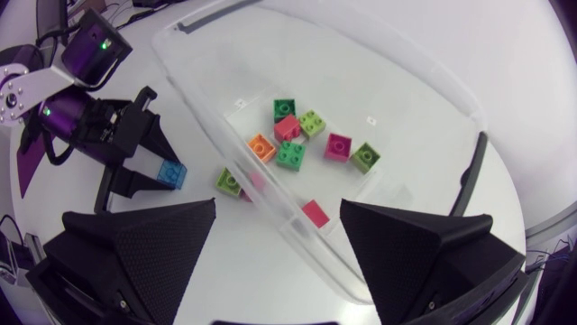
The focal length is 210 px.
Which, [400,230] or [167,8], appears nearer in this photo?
[400,230]

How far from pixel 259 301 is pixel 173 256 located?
196 mm

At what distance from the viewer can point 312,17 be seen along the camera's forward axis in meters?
0.509

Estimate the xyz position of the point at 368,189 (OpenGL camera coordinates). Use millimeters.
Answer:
(130, -55, -280)

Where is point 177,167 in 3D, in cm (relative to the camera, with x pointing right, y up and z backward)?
(-13.8, -2.1, -25.0)

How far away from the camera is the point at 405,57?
441mm

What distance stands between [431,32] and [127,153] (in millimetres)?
617

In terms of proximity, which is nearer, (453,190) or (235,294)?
(235,294)

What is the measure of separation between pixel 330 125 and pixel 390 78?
24.6 centimetres

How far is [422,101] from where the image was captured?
0.398m

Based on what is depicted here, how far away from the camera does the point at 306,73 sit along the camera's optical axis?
1.271 feet

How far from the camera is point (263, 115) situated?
32.6 cm

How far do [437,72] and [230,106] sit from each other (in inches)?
21.05

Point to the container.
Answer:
[214,134]

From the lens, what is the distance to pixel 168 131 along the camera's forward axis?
0.296 meters

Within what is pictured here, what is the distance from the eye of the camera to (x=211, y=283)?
201 mm

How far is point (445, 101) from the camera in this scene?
42.1 centimetres
